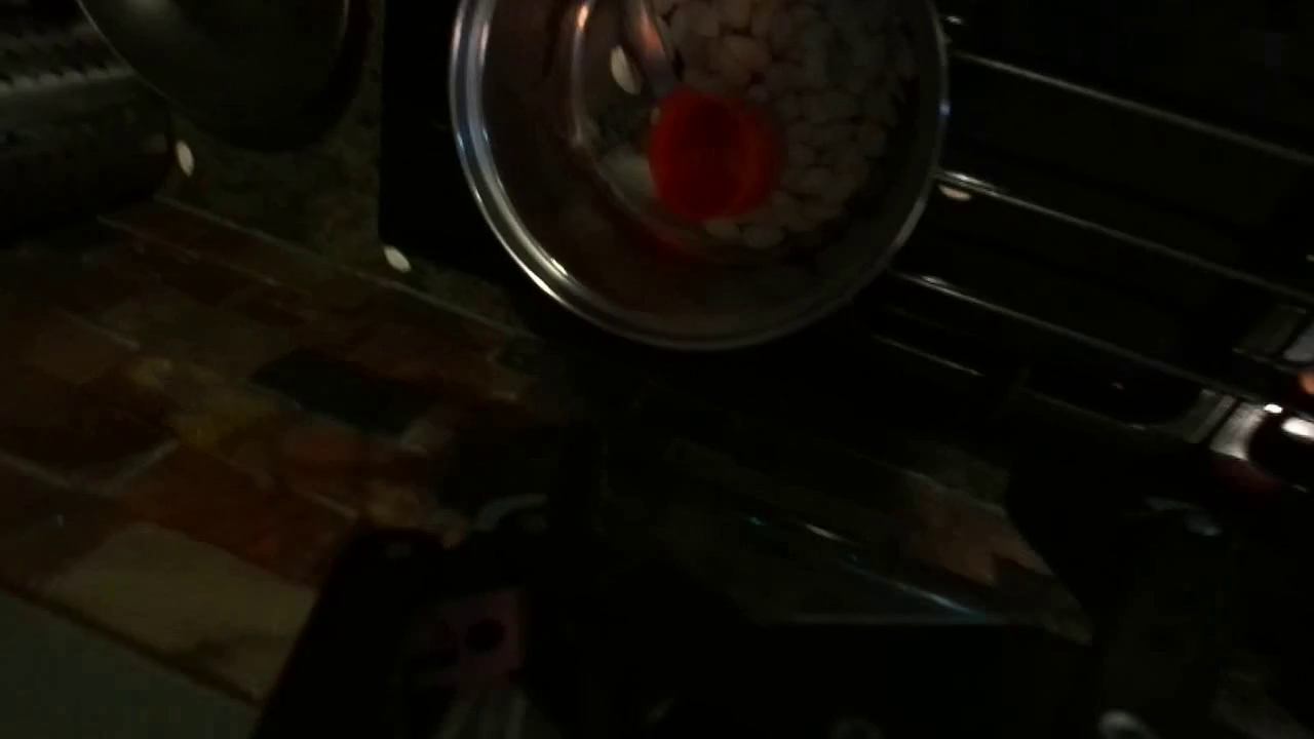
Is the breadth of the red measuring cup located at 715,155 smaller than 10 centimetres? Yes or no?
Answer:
yes
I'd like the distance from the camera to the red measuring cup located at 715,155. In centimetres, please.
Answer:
33 centimetres
